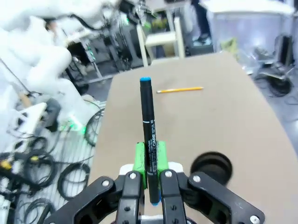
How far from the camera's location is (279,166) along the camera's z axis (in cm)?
32.7

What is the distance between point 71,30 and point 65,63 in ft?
9.353

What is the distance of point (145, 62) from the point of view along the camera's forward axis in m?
1.635

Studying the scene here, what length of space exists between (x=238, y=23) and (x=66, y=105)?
309.3 cm

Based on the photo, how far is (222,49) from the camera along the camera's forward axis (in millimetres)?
1990

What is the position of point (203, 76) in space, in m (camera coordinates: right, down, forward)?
(0.216, -0.160, 0.643)

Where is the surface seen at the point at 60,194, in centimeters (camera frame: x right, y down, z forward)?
(-35.9, 31.8, 57.1)

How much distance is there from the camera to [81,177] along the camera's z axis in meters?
0.618

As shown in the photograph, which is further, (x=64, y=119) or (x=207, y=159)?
(x=64, y=119)

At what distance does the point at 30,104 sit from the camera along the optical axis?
1.563m

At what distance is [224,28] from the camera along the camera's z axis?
8.201 ft

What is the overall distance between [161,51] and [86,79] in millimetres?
1346

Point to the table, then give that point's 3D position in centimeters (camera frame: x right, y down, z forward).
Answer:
[242,126], at (27.0, 3.0, 44.1)

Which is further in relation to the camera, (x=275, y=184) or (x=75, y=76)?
(x=75, y=76)

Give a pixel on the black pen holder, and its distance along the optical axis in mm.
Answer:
(211, 168), 339 mm

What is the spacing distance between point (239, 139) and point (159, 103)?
0.297 metres

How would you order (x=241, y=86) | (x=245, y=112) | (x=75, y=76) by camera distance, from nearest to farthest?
1. (x=245, y=112)
2. (x=241, y=86)
3. (x=75, y=76)

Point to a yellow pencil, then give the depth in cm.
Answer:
(180, 89), 61.4 cm

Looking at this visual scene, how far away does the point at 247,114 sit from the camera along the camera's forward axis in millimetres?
463

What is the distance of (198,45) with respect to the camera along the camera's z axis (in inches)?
67.78
